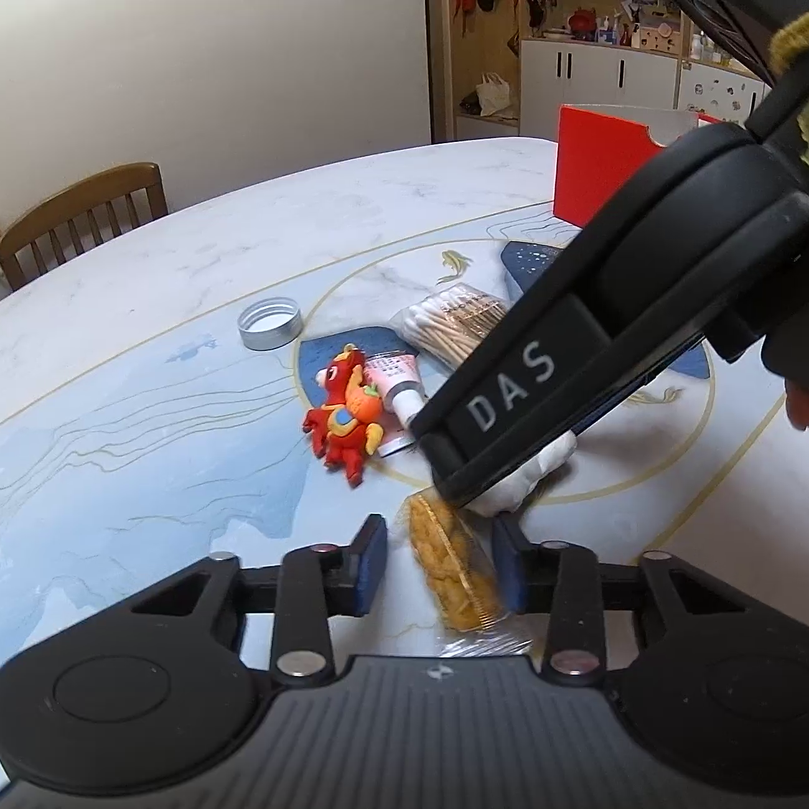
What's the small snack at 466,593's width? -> I'd say 1.8 cm.
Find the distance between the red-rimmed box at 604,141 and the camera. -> It's 31.3 cm away.
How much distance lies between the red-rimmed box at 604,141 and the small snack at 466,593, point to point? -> The distance is about 35.1 cm.
